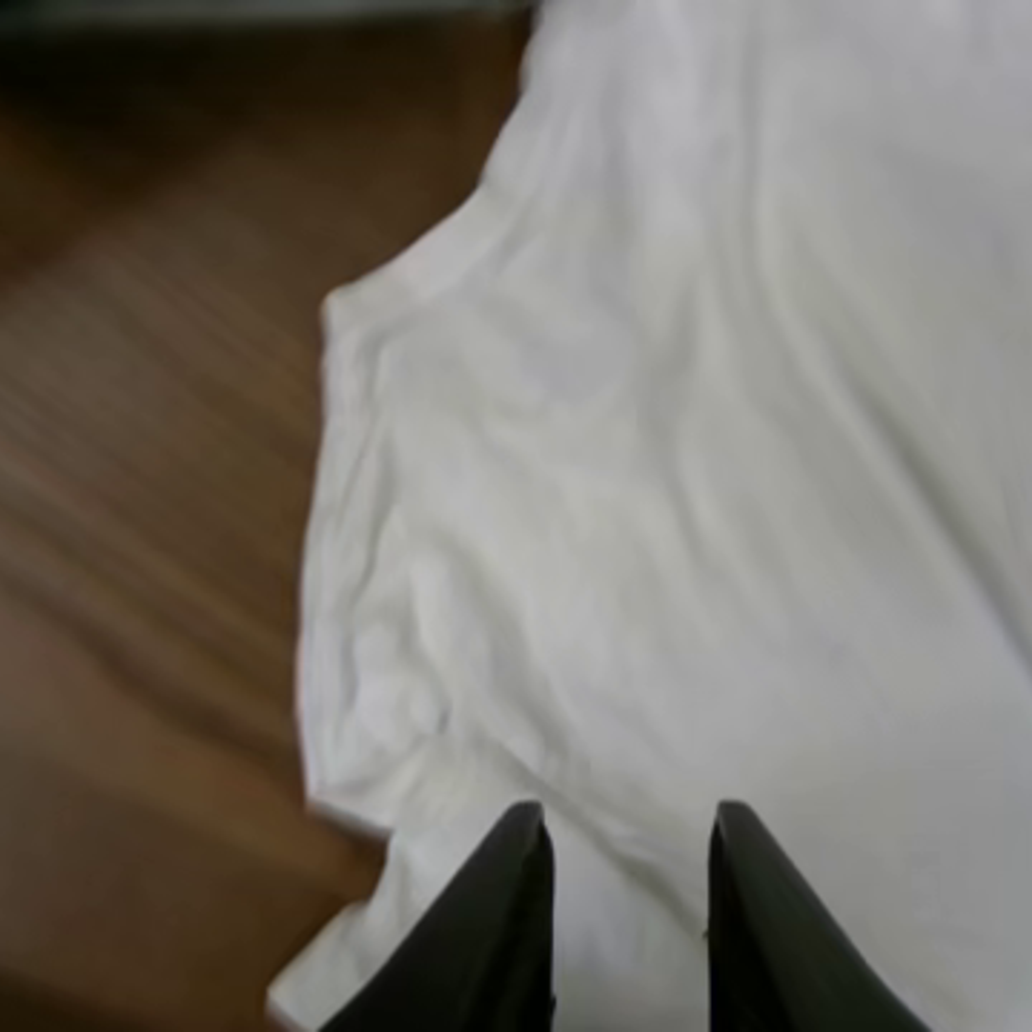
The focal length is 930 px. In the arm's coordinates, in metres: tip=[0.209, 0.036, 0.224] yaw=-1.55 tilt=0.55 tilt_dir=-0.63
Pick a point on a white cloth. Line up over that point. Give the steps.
White cloth: at (895, 511)
Spot straight below the gripper: (394, 598)
Error right in the picture: about 0.204 m
Error up in the picture: about 0.030 m
Picture right, in the arm's axes = (cos(yaw), sin(yaw)) = (cos(-1.55), sin(-1.55)) = (0.021, -1.000)
Picture up, in the arm's axes = (-sin(yaw), cos(yaw)) = (1.000, 0.021)
Move = error right * picture right + error up * picture up = 0.204 * (0.021, -1.000) + 0.030 * (1.000, 0.021) = (0.034, -0.203) m
Target = tip + move = (0.209, 0.036) + (0.034, -0.203) = (0.243, -0.167) m
Length of the move = sqrt(0.034^2 + (-0.203)^2) = 0.206 m
Lined up before the move (within 0.02 m)? 0.206 >= 0.02, so no
